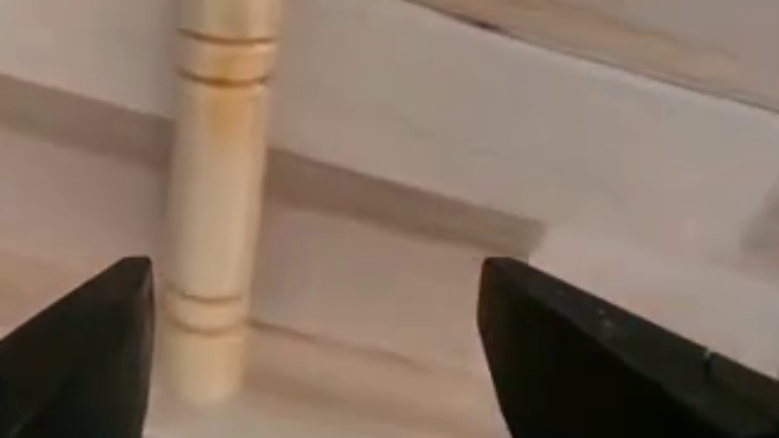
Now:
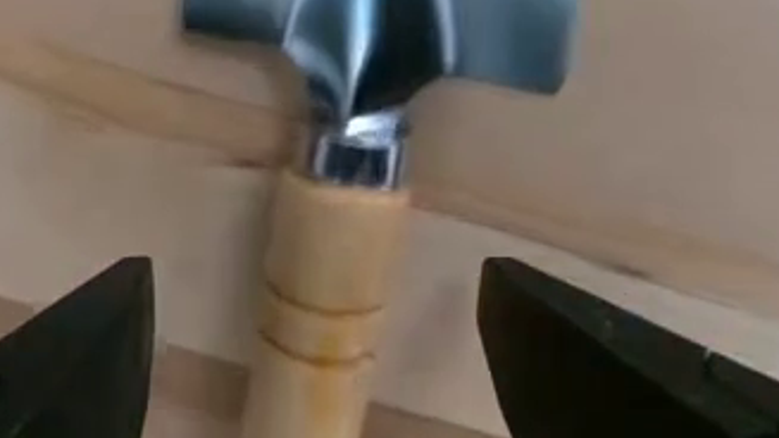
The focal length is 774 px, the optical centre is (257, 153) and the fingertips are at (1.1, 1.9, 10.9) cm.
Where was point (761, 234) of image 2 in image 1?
out of view
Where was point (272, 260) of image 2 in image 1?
[184, 11]
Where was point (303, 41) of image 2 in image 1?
out of view
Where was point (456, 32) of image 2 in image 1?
out of view
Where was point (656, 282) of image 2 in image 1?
[506, 34]
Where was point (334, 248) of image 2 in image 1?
out of view
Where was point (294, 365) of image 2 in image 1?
[199, 88]
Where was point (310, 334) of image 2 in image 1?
[211, 60]
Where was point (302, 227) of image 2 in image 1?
out of view
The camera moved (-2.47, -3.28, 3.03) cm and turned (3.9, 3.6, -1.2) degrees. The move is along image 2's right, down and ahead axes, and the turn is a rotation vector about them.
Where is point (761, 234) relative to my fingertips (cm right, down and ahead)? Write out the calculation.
Same point in image 1: out of view, so can't triangulate
Depth by eye ≈ 12.0 cm
Right of the camera = (x - centre x) * depth / focal length = (761 - 257) * 12.0 / 774 = 7.8 cm
Down from the camera = (y - centre y) * depth / focal length = (234 - 153) * 12.0 / 774 = 1.3 cm
Offset = (right, down, depth) - fingertips = (7.8, 1.3, 12.0) - (1.1, 1.9, 10.9) = (6.7, -0.6, 1.1) cm
Between the fingers? no
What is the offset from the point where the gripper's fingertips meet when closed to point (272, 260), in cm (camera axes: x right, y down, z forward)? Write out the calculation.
Same point in image 1: (184, 11)
Lens distortion: small
With the camera's turn undone = (184, 11) rotated by (-3.9, -3.6, 1.2) degrees = (138, 62)
Shift in y = 62 - 260 = -198 px
Pixels from centre = 62 - 153 = -91 px
Depth = (focal length * move down - pixels from centre * move ahead) / shift = (774 * (-3.28) - (-91) * 3.03) / (-198) = (-2538.72 - (-275.73)) / (-198) = -2262.99 / (-198) = 11.4 cm
Right of the camera = (x - centre x) * depth / focal length = (272 - 257) * 11.4 / 774 = 0.2 cm
Down from the camera = (y - centre y) * depth / focal length = (260 - 153) * 11.4 / 774 = 1.6 cm
Offset = (right, down, depth) - fingertips = (0.2, 1.6, 11.4) - (1.1, 1.9, 10.9) = (-0.9, -0.3, 0.5) cm
Between the fingers? maybe
